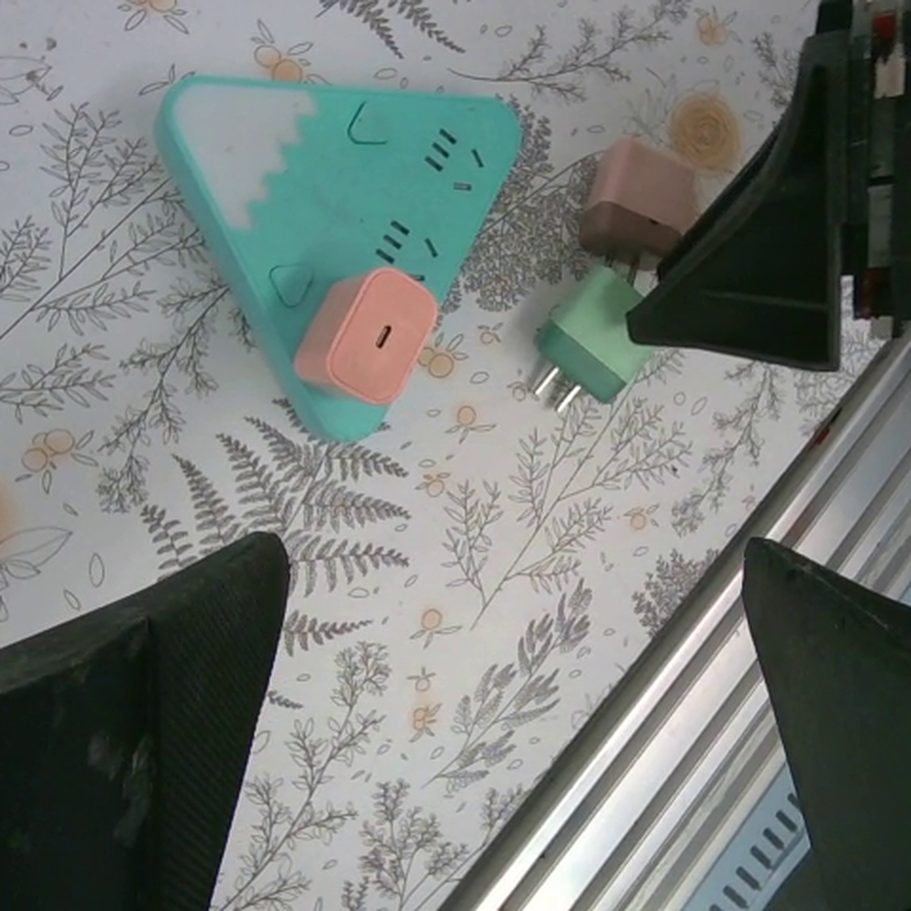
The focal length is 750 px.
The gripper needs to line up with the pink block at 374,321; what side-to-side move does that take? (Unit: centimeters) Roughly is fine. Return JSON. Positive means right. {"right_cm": -4}
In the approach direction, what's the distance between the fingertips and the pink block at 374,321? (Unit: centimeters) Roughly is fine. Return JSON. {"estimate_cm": 10}
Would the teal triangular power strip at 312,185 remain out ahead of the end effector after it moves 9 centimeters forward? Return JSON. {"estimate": true}
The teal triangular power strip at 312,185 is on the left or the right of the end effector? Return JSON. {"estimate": "left"}
